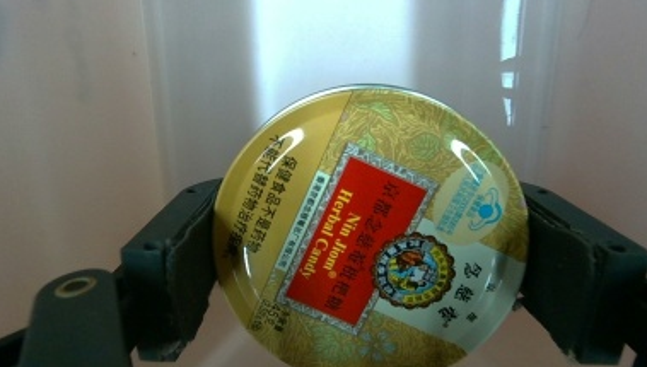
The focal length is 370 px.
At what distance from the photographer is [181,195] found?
0.274 feet

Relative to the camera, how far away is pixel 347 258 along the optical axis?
0.233 feet

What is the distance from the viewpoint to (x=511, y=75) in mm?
128

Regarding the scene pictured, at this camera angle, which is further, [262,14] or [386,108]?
[262,14]

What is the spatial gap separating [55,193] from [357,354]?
0.135m

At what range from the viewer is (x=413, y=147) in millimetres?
66

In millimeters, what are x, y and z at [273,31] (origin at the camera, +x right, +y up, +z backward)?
(-17, 53, -128)

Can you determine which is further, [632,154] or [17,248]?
[17,248]

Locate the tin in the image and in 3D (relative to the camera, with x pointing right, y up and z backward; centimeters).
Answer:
(373,229), at (0.9, -0.9, -6.9)

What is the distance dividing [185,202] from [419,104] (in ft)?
0.171

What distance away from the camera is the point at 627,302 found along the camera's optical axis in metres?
0.061

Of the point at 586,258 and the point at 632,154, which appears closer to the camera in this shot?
the point at 586,258

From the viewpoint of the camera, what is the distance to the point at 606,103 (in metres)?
0.126

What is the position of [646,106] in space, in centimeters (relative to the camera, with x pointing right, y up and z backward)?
(11.2, 2.7, -12.6)

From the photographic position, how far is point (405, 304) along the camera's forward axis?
72mm

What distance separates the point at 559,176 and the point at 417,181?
0.096 meters

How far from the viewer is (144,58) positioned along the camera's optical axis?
132mm

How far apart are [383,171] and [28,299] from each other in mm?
172
